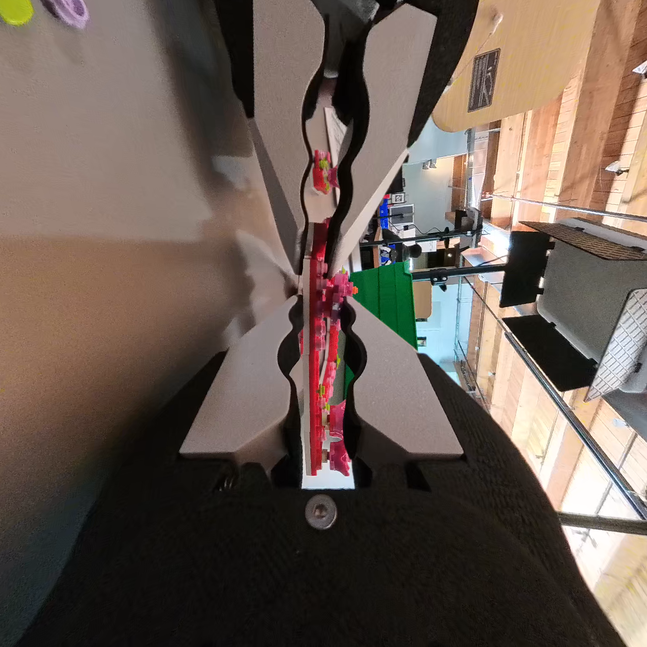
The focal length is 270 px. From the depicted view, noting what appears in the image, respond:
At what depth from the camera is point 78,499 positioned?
6.4cm

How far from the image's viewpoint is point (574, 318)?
50.7 cm

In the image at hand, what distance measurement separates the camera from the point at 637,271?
36.6 cm

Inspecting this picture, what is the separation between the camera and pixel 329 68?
12.5 centimetres

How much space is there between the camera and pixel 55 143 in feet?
0.205

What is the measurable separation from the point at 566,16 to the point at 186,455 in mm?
690

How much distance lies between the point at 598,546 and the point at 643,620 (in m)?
0.696

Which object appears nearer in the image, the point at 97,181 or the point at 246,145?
the point at 97,181

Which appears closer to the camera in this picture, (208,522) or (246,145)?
(208,522)

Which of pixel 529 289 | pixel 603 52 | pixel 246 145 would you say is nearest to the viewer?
pixel 246 145

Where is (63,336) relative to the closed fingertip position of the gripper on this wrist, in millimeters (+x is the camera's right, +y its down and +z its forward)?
(-60, 17, -90)

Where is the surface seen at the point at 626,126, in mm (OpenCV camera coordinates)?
(3355, -2179, 3008)

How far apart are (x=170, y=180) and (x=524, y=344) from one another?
64.2cm

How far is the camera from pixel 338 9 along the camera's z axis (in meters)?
0.105

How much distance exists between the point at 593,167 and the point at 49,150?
17.048ft

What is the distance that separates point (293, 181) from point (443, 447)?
0.107m

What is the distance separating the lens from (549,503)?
0.055 m

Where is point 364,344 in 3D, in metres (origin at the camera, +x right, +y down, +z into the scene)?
(0.015, 0.008, 0.098)

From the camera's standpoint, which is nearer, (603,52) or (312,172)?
(312,172)

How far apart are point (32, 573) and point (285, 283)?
0.160 m

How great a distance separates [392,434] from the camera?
0.068 m

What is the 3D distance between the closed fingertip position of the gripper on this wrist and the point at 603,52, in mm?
5154

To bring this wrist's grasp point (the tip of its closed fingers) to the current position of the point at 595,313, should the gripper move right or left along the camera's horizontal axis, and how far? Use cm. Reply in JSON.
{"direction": "right", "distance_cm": 45.4}

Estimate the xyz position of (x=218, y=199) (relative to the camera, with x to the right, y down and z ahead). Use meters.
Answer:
(-0.047, -0.056, 0.122)

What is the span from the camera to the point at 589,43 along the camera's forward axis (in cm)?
297.0

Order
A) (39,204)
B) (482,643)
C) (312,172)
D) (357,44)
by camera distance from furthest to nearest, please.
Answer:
1. (312,172)
2. (357,44)
3. (39,204)
4. (482,643)

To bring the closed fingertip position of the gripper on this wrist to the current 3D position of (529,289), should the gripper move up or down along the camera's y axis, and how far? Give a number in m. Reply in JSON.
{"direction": "up", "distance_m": 0.061}
